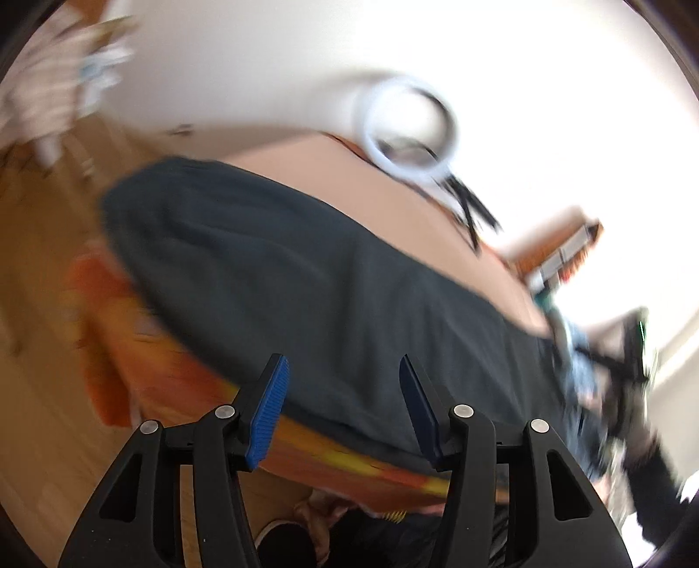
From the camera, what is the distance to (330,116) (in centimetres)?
57.1

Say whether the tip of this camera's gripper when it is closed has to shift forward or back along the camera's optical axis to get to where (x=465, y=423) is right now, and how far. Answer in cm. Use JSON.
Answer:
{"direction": "back", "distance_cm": 5.7}

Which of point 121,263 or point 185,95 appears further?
point 185,95

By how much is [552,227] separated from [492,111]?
364mm

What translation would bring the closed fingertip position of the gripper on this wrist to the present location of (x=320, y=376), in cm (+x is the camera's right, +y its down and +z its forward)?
(-1.6, 2.2, 3.8)

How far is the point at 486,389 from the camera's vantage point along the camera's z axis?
253mm

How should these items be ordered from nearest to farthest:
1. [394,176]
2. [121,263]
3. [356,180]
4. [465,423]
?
[465,423] → [121,263] → [356,180] → [394,176]

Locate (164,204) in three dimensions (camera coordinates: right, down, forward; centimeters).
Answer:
(-15.2, -7.2, 18.0)

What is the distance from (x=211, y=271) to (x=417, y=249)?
0.292 meters

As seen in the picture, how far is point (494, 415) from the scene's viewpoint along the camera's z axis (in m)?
0.236

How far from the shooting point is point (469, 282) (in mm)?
415

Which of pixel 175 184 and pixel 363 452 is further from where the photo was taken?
pixel 175 184

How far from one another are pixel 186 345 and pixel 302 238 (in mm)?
145

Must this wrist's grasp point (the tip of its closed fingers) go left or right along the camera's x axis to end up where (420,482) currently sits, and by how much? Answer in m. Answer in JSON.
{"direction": "right", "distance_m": 0.055}

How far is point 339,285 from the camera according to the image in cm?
23.4

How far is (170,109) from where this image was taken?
60.9cm

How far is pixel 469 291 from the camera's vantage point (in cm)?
37.9

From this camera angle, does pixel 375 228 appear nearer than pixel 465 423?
No

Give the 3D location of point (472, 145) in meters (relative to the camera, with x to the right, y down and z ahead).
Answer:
(0.307, -0.347, 0.530)

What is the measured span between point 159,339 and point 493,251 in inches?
30.61

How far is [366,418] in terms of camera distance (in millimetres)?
165

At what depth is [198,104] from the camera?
0.594 metres

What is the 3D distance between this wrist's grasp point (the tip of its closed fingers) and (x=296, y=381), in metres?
0.045

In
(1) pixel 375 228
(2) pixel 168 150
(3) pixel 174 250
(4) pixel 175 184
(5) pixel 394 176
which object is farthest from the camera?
(2) pixel 168 150

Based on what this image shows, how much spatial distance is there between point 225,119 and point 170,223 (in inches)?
26.17

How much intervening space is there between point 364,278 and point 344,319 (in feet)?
0.200

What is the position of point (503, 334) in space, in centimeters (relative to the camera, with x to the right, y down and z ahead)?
(23.8, 6.8, 35.2)
